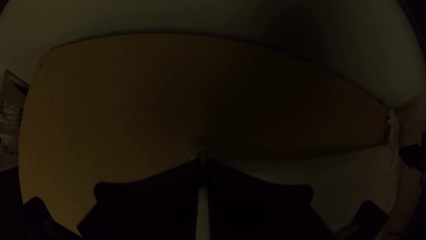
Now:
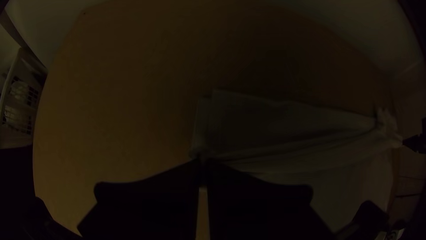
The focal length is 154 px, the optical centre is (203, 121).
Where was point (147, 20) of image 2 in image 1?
[94, 120]
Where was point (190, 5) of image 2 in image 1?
[163, 83]
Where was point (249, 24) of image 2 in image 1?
[265, 139]
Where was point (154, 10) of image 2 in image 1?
[105, 90]
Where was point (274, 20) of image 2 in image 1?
[310, 112]
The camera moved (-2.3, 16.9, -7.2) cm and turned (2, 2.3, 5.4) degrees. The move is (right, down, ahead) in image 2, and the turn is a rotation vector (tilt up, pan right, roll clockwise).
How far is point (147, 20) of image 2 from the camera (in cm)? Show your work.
In image 1: (94, 120)
Lens distortion: too large to triangulate
Depth ≈ 18.8 cm
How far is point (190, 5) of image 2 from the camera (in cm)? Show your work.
In image 1: (163, 83)
Lens distortion: too large to triangulate
Depth ≈ 20.3 cm
